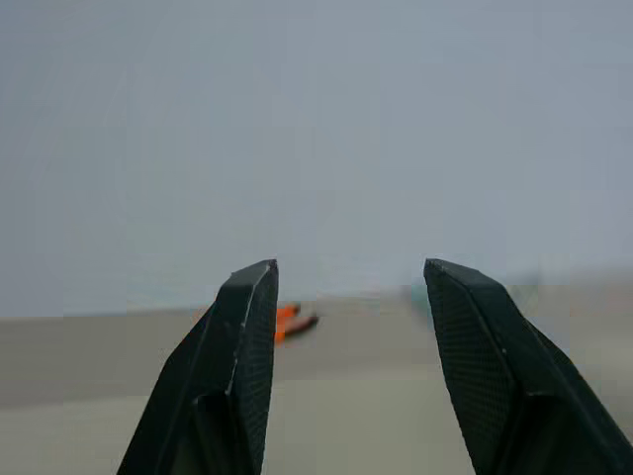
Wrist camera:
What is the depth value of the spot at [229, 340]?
The range from the camera to the spot at [229, 340] is 6.6 centimetres.
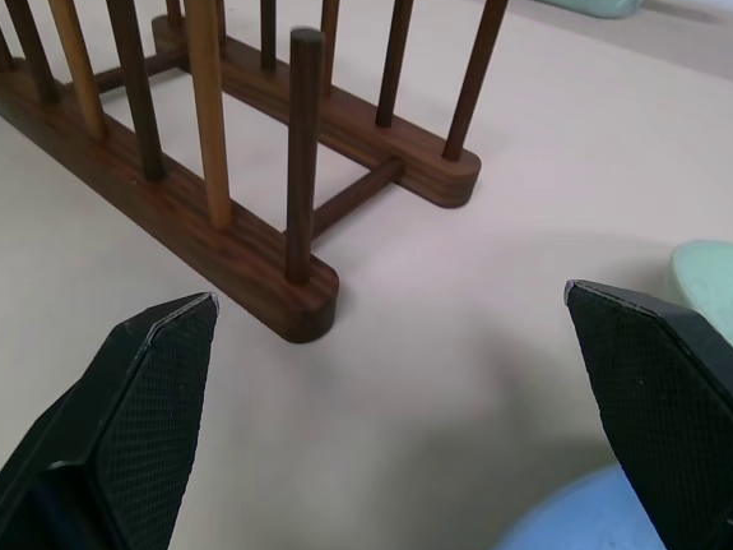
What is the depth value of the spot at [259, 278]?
The range from the camera to the spot at [259, 278] is 16.6 centimetres.
